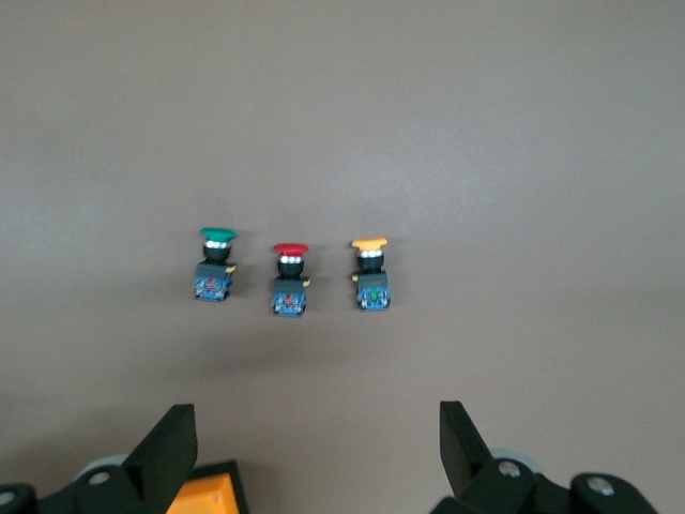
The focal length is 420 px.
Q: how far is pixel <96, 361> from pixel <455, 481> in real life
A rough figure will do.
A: about 49 centimeters
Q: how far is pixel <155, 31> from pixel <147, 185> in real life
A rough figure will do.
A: about 17 centimeters
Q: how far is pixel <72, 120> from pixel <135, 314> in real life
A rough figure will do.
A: about 23 centimeters
